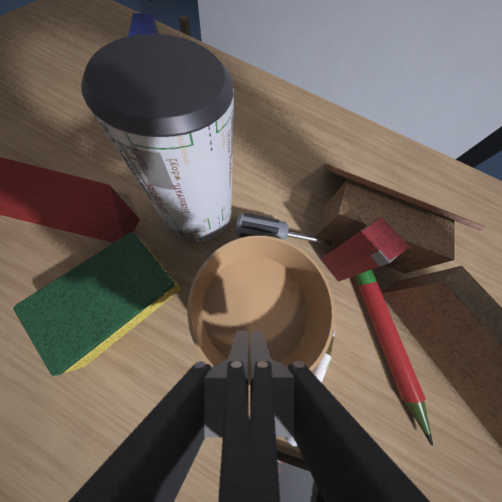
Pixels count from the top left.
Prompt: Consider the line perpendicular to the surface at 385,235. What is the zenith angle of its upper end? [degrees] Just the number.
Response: 0

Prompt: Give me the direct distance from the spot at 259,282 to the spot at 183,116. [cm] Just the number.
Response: 13.6

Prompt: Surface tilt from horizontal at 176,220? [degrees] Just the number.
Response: 90

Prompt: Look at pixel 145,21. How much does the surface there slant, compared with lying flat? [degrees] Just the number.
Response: 0

